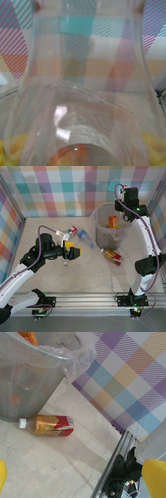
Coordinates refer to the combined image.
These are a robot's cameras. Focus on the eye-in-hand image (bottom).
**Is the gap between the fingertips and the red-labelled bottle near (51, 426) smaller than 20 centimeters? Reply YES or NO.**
NO

